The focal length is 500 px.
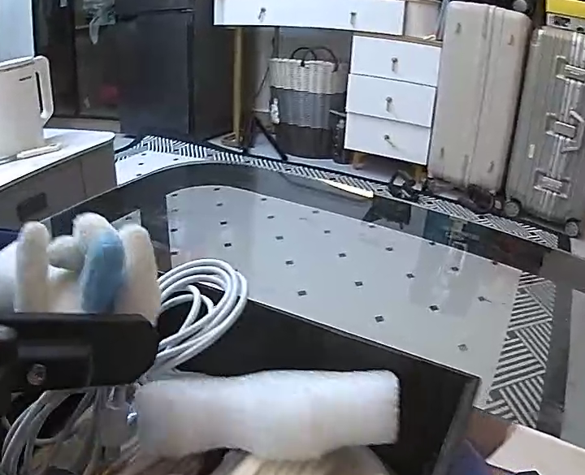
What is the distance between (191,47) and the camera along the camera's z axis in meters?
2.146

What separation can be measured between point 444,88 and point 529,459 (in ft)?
5.627

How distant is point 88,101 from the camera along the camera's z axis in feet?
8.817

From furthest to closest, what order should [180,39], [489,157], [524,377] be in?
[180,39]
[489,157]
[524,377]

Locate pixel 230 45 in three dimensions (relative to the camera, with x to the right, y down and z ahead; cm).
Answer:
(-29.6, -94.5, 229.7)

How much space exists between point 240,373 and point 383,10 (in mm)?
1827

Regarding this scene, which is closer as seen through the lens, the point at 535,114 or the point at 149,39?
the point at 535,114

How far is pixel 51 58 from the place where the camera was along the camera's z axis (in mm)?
2656

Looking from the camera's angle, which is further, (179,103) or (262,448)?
(179,103)

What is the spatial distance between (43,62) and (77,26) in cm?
178.5

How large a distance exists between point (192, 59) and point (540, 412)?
2201 mm

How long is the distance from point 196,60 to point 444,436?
226.1 cm

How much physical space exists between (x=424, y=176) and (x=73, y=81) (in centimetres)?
207.8

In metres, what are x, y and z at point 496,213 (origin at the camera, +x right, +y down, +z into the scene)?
(0.765, -0.115, 1.780)

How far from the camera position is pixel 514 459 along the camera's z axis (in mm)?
218

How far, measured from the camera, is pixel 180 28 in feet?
6.985

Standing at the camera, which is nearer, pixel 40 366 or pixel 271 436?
pixel 40 366

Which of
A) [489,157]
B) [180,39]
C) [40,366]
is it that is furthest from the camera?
[180,39]

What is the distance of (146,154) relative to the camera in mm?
2175

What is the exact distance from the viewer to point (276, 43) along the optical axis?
7.873ft

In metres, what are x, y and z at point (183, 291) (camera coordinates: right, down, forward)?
(-0.045, 0.021, 0.202)

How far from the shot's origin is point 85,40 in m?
2.525

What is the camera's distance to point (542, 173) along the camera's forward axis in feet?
5.385
